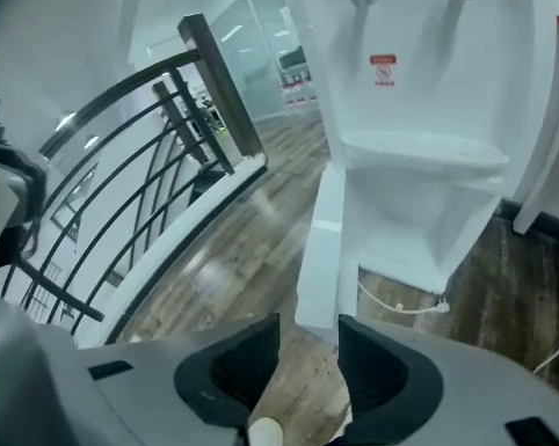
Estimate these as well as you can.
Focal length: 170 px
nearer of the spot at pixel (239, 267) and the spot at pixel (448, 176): spot at pixel (448, 176)
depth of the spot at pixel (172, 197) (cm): 113.3
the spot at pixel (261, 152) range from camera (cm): 148.2
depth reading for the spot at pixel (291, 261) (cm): 69.9
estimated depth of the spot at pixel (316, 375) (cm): 38.3
